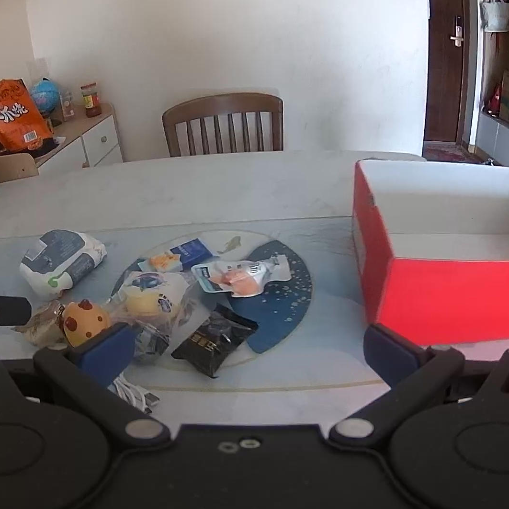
Q1. Does the black pack measure less than 2 inches from side to side?
a) No b) Yes
A1. b) Yes

Q2. Give an estimate of the distance between the black pack seen at (213,339) and the red box seen at (498,299).
a) 11 inches b) 17 inches
A2. a) 11 inches

Q3. distance from camera to the red box?
a) 11 inches b) 6 inches
A3. a) 11 inches

